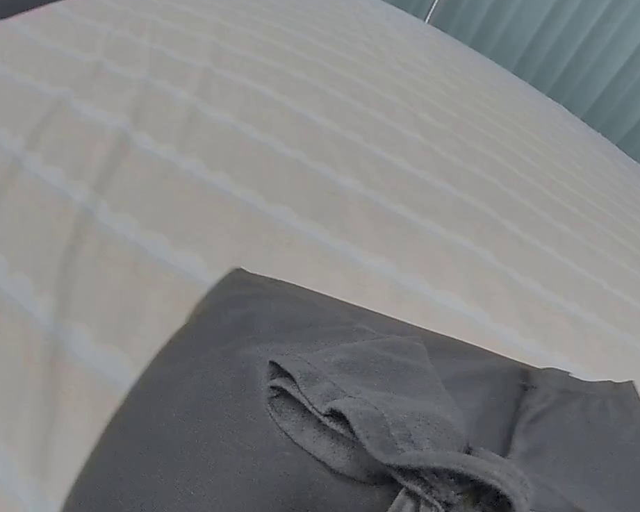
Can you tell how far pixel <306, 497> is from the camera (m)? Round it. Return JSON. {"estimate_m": 0.14}
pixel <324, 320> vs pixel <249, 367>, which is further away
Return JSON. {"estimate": "pixel <324, 320>"}
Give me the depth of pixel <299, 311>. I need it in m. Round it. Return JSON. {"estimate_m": 0.20}
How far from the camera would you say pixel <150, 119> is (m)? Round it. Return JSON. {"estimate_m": 0.32}
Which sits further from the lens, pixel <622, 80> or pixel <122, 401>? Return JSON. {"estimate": "pixel <622, 80>"}
